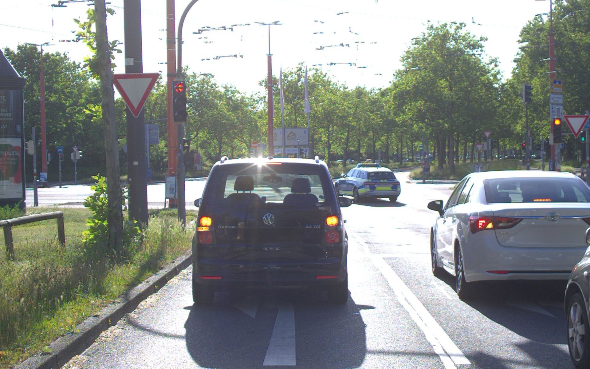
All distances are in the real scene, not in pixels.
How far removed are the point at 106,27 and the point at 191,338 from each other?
23.5 feet

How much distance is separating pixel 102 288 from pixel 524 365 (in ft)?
16.7

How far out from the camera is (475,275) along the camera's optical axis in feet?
38.2

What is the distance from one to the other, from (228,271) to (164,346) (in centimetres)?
212

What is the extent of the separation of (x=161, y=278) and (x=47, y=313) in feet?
14.3

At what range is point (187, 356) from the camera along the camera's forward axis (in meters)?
8.53

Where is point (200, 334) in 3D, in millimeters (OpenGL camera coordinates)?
(-856, -1411, -9730)

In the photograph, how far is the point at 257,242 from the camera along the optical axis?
441 inches

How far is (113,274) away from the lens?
481 inches

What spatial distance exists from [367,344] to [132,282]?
4.20m

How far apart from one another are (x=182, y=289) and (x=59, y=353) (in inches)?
214

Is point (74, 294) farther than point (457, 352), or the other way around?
point (74, 294)

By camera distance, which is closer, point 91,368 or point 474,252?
point 91,368

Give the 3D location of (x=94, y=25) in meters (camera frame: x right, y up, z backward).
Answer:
(-2.87, 2.23, -15.25)

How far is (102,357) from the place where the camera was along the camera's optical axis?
28.2 feet

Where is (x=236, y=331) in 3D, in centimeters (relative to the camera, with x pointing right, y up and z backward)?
(-53, -140, -986)

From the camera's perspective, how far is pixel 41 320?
9.02m

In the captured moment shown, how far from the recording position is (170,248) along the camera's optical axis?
16.5 m

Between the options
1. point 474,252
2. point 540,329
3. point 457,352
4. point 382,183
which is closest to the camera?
point 457,352

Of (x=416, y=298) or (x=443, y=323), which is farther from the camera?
(x=416, y=298)

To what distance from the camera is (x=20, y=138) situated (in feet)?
109

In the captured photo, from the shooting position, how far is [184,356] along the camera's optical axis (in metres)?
8.64

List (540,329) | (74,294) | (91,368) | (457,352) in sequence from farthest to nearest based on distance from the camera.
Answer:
(74,294) > (540,329) > (457,352) > (91,368)
